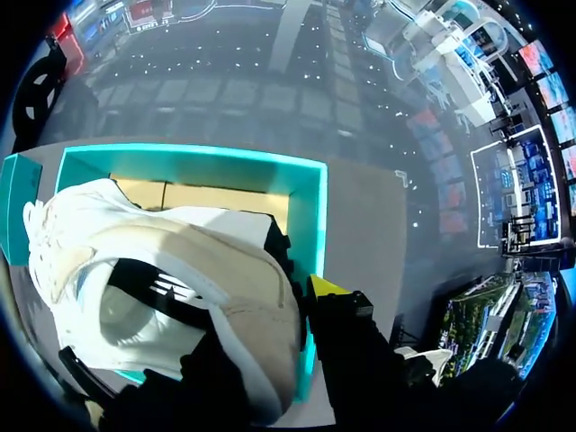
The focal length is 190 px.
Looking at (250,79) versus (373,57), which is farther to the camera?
(373,57)

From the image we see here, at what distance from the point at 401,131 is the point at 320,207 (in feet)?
1.358

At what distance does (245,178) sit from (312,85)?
0.297m

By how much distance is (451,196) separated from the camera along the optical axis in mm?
466

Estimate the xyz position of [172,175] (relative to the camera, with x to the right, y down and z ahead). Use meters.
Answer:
(-0.169, -0.046, 0.229)

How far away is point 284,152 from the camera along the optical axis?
33.3 cm

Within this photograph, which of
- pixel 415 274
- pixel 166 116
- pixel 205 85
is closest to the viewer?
pixel 166 116

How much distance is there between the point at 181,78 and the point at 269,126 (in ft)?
0.804

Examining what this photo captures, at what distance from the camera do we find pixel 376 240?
0.360 metres

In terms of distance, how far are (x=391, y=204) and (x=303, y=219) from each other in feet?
0.845

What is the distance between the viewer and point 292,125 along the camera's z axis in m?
0.344

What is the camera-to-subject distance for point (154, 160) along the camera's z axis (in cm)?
17.6

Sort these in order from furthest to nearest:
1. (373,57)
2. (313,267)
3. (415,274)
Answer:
(373,57), (415,274), (313,267)

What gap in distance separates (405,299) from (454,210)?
1.124ft

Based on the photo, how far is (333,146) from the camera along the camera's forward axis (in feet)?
1.184

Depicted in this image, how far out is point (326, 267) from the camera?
0.329m

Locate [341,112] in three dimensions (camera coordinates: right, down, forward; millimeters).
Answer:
(111, -213, 378)

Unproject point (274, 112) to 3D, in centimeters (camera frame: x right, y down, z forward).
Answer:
(-3.5, -18.4, 33.8)

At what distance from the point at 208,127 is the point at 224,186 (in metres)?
0.127

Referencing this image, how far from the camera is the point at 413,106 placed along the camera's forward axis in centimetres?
46.8

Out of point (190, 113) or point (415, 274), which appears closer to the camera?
point (190, 113)

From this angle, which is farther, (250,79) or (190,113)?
(250,79)

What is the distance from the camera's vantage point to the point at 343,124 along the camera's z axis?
375mm
